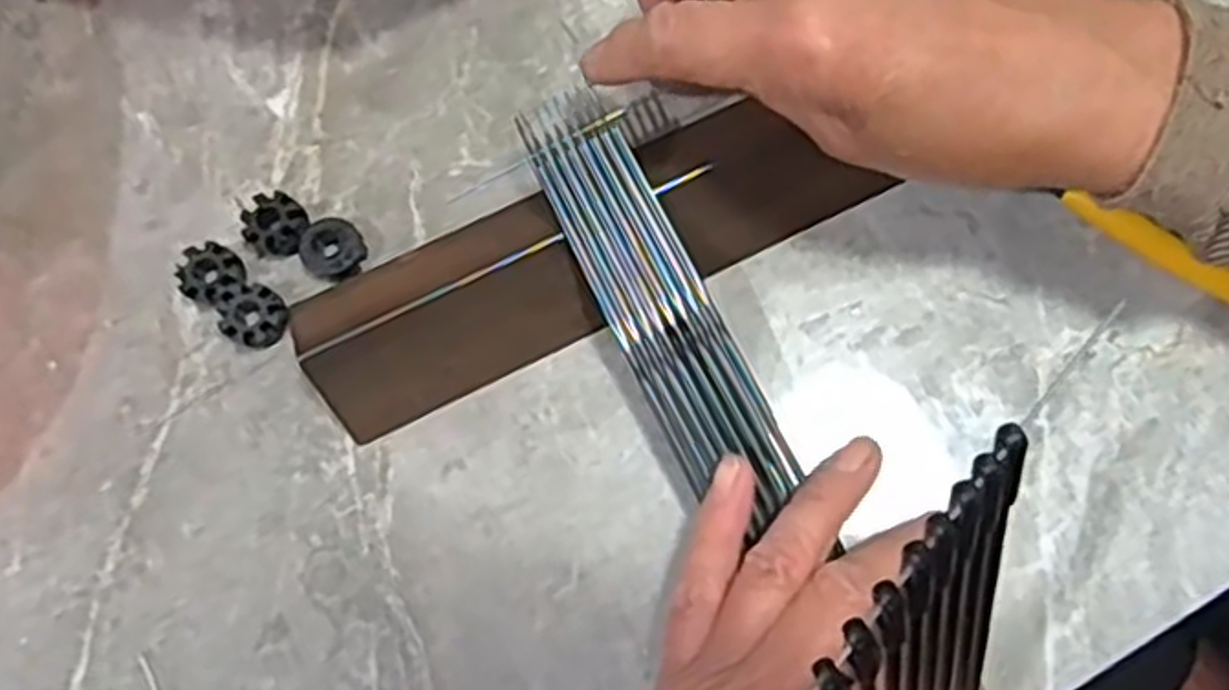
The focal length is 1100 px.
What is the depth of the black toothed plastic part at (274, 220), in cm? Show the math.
Endpoints: (239, 220), (311, 220)
Physical span ~ 2.3 cm
Span in pixels = 311 - 239 = 72 px
Depth = focal length * physical span / span in pixels = 1100 * 2.3 / 72 = 35.1 cm
